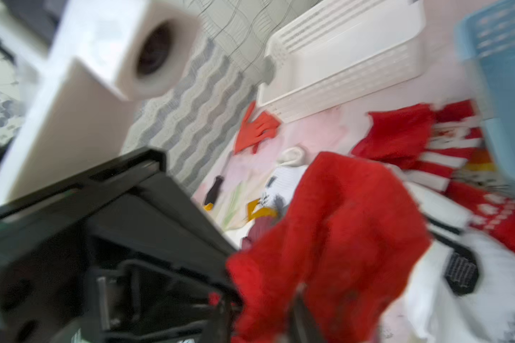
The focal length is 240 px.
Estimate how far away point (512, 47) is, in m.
0.297
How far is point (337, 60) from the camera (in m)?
0.514
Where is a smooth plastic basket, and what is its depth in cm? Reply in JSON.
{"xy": [348, 50], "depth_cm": 50.7}
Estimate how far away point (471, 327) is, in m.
0.222
